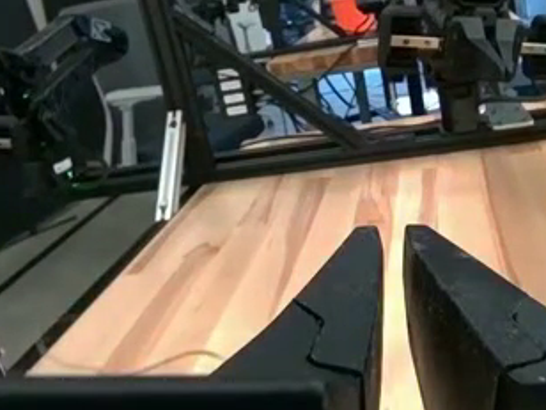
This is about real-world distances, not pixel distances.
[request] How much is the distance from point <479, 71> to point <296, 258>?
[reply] 237 mm
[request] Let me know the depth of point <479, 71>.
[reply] 479 mm
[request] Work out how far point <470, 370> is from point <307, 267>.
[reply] 459 mm
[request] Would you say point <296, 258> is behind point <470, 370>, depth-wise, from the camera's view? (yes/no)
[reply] yes
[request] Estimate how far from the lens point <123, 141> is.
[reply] 2228 mm
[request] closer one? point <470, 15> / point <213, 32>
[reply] point <470, 15>
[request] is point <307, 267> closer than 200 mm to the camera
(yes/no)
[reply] no
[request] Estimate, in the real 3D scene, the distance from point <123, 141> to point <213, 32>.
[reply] 1569 mm
